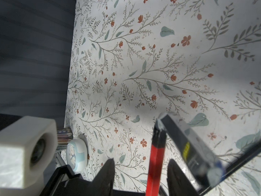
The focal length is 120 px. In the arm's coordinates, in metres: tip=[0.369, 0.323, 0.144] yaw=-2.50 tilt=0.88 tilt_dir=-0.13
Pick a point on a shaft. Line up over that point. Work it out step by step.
Shaft: pixel (155, 160)
Going straight down, the gripper lands at: (192, 137)
Offset right in the picture ≈ 0.015 m, after correcting for the viewing angle (in raw pixels, the point is left of the landing spot)
Offset up in the picture ≈ 0.008 m, after correcting for the viewing angle (in raw pixels, the point is below the landing spot)
Picture right, in the arm's axes = (cos(yaw), sin(yaw)) = (cos(-2.50), sin(-2.50)) = (-0.801, -0.598)
Picture up, in the arm's axes = (-sin(yaw), cos(yaw)) = (0.598, -0.801)
Move = offset right × picture right + offset up × picture up = 0.015 × (-0.801, -0.598) + 0.008 × (0.598, -0.801) = (-0.007, -0.015) m
Goal = tip + move = (0.369, 0.323) + (-0.007, -0.015) = (0.362, 0.308) m
Length of the move = √((-0.007)² + (-0.015)²) = 0.017 m
Lined up before moving (within 0.02 m)? 0.017 < 0.02, so yes
